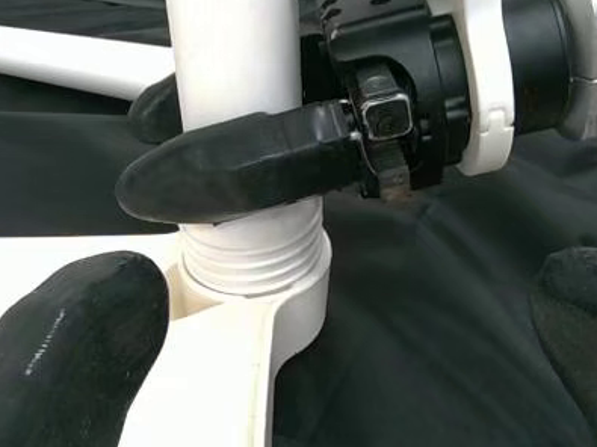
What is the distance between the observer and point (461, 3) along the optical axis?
6.42 inches

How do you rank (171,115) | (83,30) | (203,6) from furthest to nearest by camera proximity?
1. (83,30)
2. (171,115)
3. (203,6)

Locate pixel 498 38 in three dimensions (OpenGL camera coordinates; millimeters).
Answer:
(54, 50, -166)

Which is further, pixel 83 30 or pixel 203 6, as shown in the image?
pixel 83 30

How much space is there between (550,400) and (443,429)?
0.130ft

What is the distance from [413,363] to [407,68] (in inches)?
4.07

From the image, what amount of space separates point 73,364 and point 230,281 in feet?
0.426

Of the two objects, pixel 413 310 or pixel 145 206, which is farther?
pixel 413 310

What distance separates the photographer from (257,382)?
0.584 feet

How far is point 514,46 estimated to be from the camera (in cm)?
17.7

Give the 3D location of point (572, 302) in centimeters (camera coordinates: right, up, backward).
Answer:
(4.0, -1.2, -8.9)

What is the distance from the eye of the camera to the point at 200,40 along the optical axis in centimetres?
17.2

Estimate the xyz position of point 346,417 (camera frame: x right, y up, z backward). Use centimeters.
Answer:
(1.6, -6.4, -20.0)

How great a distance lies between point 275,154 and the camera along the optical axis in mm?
166

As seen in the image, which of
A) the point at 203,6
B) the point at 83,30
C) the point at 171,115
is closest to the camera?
the point at 203,6

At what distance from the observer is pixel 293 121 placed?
0.169 m

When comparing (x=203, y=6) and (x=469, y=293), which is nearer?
(x=203, y=6)

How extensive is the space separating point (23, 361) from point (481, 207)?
24.8cm

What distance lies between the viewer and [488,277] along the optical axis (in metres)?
0.248

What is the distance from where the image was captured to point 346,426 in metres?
0.197

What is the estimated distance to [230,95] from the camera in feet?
0.579

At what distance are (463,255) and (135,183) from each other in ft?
0.468
